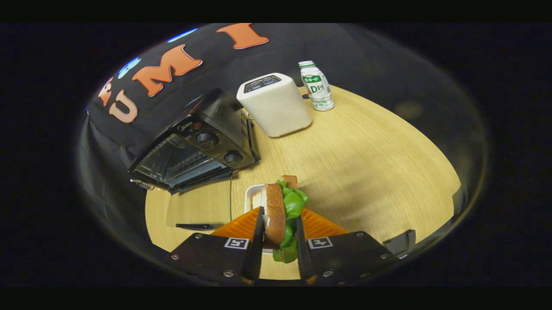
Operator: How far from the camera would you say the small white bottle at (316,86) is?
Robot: ~30.0 centimetres
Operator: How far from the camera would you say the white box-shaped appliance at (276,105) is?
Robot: ~26.7 centimetres
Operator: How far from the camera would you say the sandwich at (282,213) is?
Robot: ~10.9 centimetres
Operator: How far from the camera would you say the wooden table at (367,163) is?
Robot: ~22.4 centimetres
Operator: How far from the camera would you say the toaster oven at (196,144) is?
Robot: ~20.6 centimetres
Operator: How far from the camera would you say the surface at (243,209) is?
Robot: ~26.3 centimetres
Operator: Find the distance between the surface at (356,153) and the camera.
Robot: ~24.5 centimetres
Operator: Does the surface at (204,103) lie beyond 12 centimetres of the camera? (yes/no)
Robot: yes
